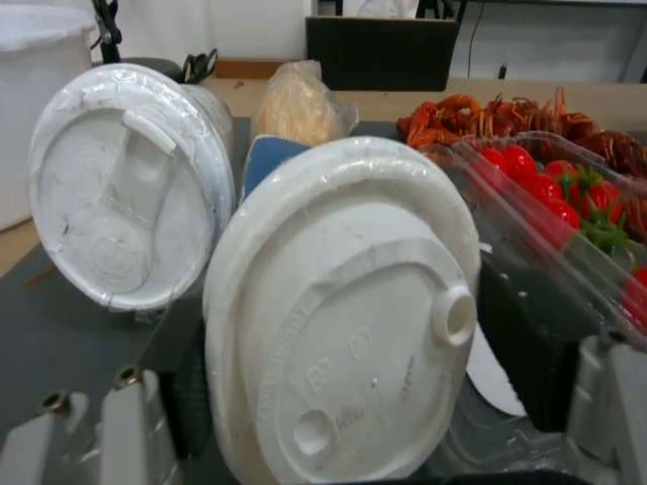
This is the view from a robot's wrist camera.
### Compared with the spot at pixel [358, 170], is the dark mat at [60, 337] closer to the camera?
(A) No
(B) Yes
(A) No

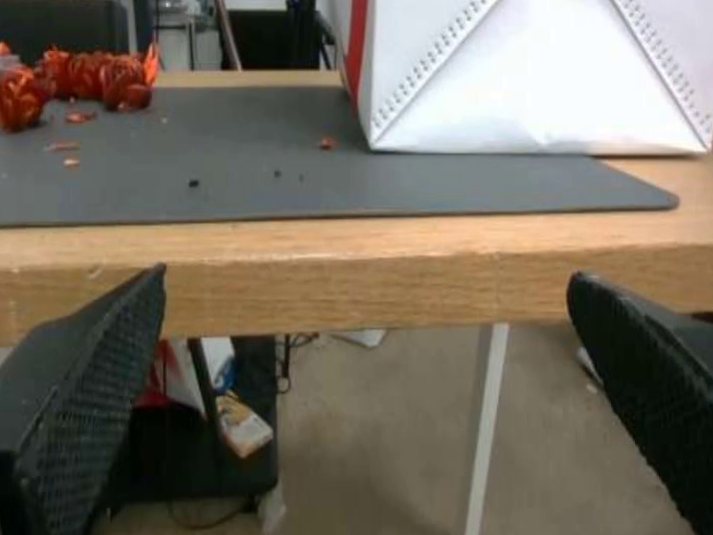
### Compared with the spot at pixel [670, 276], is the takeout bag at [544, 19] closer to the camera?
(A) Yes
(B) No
(B) No

